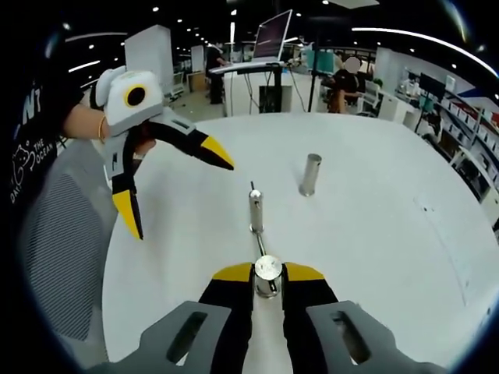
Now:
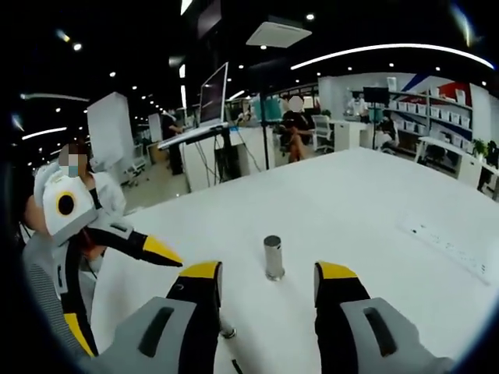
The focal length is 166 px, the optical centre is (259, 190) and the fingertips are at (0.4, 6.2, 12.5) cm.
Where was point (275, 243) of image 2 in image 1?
[317, 159]
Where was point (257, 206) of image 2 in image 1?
[299, 137]
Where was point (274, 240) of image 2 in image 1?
[316, 157]
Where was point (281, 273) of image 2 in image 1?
[311, 191]
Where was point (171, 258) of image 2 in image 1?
[224, 159]
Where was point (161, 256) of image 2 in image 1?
[216, 155]
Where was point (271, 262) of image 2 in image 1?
[307, 177]
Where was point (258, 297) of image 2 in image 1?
[289, 205]
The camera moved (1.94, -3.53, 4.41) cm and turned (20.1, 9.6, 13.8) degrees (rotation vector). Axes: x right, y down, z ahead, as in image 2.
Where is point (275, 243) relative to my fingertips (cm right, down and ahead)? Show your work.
Match in image 1: (317, 159)
Lens distortion: too large to triangulate
Depth ≈ 16.9 cm
Right of the camera ≈ 1.7 cm
Down from the camera ≈ 5.7 cm
From the fingertips = (right, down, depth) - fingertips = (1.7, 5.7, 16.9) - (0.4, 6.2, 12.5) = (1.3, -0.5, 4.4) cm
Between the fingers? no
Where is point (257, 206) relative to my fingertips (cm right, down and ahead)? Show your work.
Match in image 1: (299, 137)
Lens distortion: too large to triangulate
Depth ≈ 36.4 cm
Right of the camera = (x - centre x) × depth / focal length = (257 - 259) × 36.4 / 166 = -0.4 cm
Down from the camera = (y - centre y) × depth / focal length = (206 - 190) × 36.4 / 166 = 3.5 cm
From the fingertips = (right, down, depth) - fingertips = (-0.4, 3.5, 36.4) - (0.4, 6.2, 12.5) = (-0.8, -2.7, 23.9) cm
Between the fingers? no
